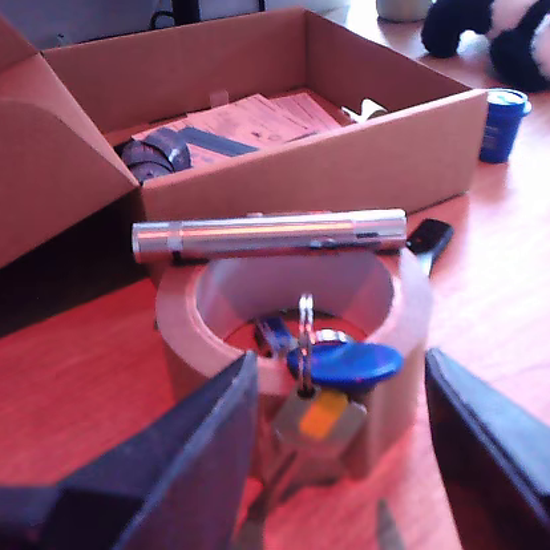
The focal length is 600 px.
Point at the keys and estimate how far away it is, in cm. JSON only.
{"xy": [327, 368], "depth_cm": 18.5}
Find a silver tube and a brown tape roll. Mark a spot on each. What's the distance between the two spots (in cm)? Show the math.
Silver tube: at (269, 237), depth: about 23.7 cm
Brown tape roll: at (198, 318), depth: about 21.6 cm
Difference in the image plane: about 3.8 cm
Depth difference = 23.7 - 21.6 = 2.1 cm
Distance = sqrt(difference in the image plane^2 + depth difference^2) = sqrt(3.8^2 + 2.1^2) = 4.3 cm
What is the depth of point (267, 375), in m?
0.19
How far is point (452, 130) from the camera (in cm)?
33.9
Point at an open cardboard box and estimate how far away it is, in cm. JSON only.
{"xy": [324, 166], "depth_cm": 30.2}
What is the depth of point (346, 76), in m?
0.46
